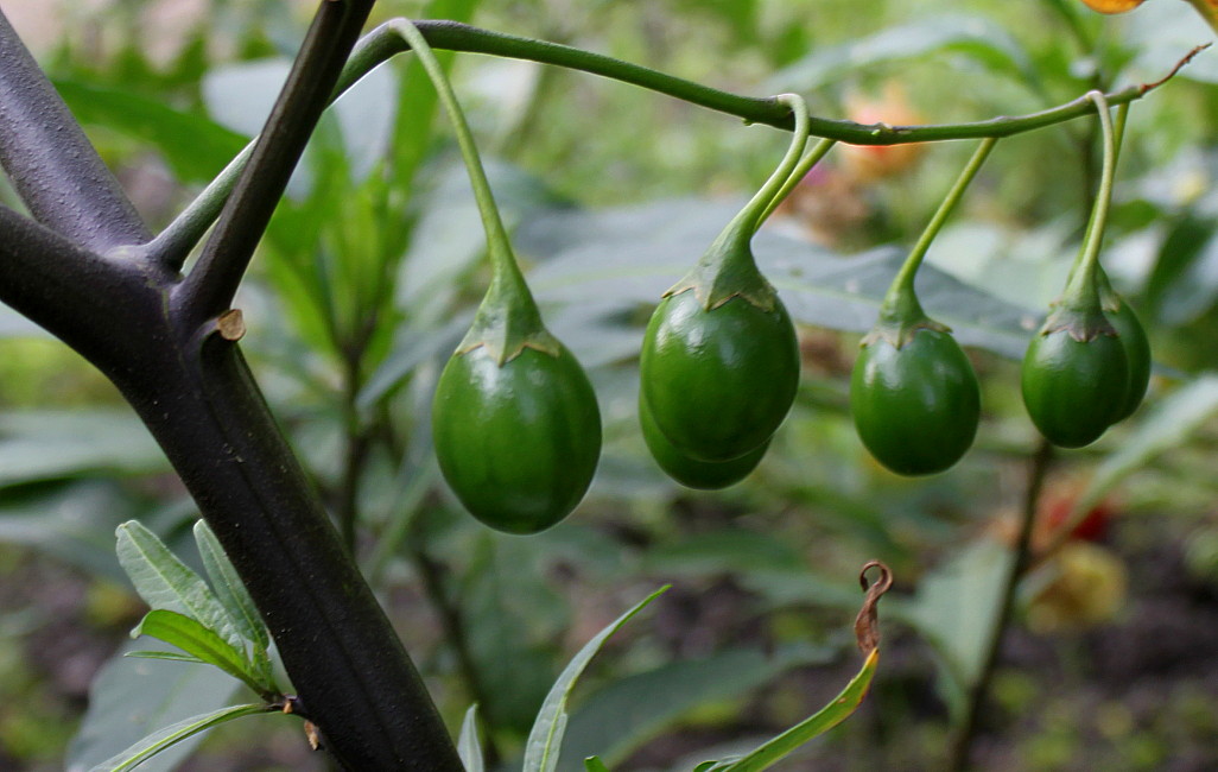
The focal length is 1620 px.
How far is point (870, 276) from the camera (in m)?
0.263
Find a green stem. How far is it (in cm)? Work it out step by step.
Pixel: (468, 154)
Endpoints: (405, 18), (521, 284)
Size in the image = sqrt((521 - 405)**2 + (284 - 18)**2) = 290 px
True size ~ 3.1 cm
Distance = focal length * true size / size in the image = 1620 * 3.1 / 290 = 17.3 cm
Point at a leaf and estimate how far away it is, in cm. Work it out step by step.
Pixel: (784, 258)
Endpoints: (516, 240), (1035, 312)
Size in the image = sqrt((1035 - 516)**2 + (312 - 240)**2) = 524 px
True size ~ 9.5 cm
Distance = focal length * true size / size in the image = 1620 * 9.5 / 524 = 29.4 cm
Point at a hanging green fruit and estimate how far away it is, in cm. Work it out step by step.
Pixel: (511, 385)
Endpoints: (408, 23), (535, 531)
Size in the image = sqrt((535 - 408)**2 + (531 - 23)**2) = 524 px
True size ~ 5.8 cm
Distance = focal length * true size / size in the image = 1620 * 5.8 / 524 = 17.9 cm
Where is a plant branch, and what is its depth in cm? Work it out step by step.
Pixel: (621, 73)
Endpoints: (146, 247), (1199, 50)
Size in the image = sqrt((1199 - 146)**2 + (247 - 50)**2) = 1071 px
True size ~ 11.3 cm
Distance = focal length * true size / size in the image = 1620 * 11.3 / 1071 = 17.1 cm
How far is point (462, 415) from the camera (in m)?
0.179
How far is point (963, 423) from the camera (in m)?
0.200
